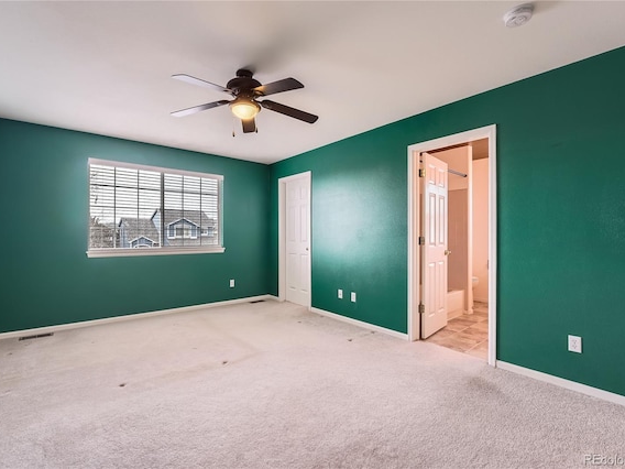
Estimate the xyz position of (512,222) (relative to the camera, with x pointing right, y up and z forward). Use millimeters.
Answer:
(1731, 102, 2799)

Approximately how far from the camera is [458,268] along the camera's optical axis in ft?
16.2

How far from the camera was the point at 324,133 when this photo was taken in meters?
4.12

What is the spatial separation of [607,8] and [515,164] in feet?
3.80

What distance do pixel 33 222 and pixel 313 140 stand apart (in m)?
3.62

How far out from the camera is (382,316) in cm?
387

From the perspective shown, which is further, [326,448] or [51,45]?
[51,45]

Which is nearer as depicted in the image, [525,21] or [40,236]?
[525,21]

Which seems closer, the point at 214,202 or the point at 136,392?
the point at 136,392

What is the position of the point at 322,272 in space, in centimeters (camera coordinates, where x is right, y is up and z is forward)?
(15, -57, 472)

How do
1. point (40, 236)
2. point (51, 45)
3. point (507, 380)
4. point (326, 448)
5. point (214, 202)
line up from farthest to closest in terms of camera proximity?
point (214, 202) > point (40, 236) > point (507, 380) > point (51, 45) > point (326, 448)

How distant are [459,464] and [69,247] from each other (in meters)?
4.55

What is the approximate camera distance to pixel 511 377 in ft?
8.78

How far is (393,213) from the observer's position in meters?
3.76

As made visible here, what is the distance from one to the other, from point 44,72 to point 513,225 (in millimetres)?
4096

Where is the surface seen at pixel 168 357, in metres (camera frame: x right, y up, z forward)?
(-1.40, -1.19, 3.01)

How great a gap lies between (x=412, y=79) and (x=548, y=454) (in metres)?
2.70

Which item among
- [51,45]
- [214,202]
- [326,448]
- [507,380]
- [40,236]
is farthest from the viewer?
[214,202]

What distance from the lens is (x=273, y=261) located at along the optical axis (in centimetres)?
574

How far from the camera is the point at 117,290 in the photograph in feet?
13.8

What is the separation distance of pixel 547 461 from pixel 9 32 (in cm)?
405

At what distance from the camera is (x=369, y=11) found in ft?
6.04

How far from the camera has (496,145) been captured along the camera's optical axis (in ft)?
9.49
